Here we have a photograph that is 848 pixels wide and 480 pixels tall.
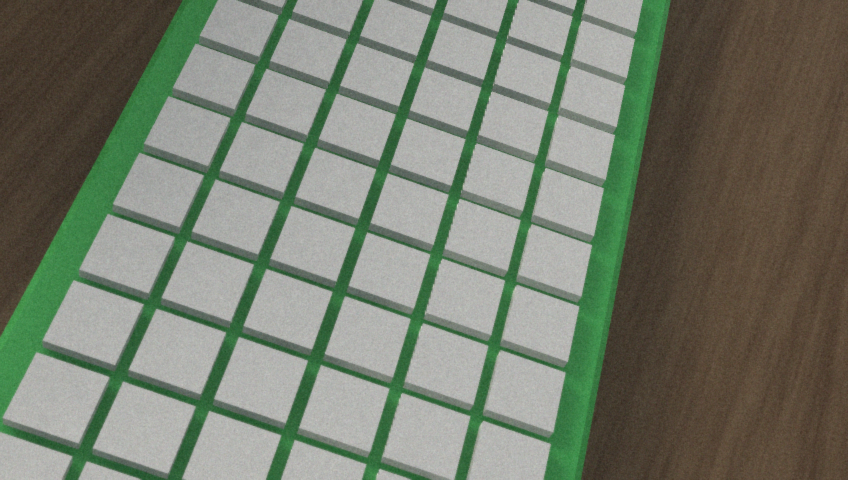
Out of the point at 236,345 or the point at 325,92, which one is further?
the point at 325,92

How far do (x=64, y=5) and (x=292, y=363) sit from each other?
0.424 ft

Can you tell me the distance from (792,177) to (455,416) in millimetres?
146

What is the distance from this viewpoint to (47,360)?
256 mm

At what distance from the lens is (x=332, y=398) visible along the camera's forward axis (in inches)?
10.51

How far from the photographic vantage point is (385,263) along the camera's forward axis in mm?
289

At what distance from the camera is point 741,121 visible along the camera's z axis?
0.367 meters

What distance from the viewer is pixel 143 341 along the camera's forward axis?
0.866ft

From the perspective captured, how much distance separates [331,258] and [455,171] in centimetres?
4.3

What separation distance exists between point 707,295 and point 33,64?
18.7 cm

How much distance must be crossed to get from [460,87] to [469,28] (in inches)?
0.98

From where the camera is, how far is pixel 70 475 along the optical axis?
0.811 ft

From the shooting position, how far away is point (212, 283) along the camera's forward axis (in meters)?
0.276

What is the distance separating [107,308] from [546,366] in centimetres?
10.0

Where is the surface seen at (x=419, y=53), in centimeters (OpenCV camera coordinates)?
(-0.1, -5.1, 33.3)

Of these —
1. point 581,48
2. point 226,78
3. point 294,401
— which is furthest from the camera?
point 581,48

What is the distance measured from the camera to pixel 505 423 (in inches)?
10.90

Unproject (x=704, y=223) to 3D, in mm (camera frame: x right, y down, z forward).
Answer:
(78, -5, 342)

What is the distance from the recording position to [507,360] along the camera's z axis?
282 millimetres

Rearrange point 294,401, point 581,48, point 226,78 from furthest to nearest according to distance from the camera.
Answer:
point 581,48 > point 226,78 > point 294,401

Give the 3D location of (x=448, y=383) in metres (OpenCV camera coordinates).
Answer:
(0.005, 0.032, 0.276)

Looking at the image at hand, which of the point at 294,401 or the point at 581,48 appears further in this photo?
the point at 581,48
